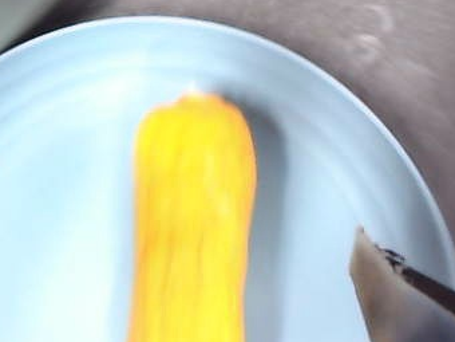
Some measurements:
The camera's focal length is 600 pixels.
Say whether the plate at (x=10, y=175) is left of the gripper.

Yes

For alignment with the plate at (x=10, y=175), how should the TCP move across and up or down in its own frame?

Left 5.3 centimeters, down 2.2 centimeters

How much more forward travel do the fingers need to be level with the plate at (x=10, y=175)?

9.4 centimeters

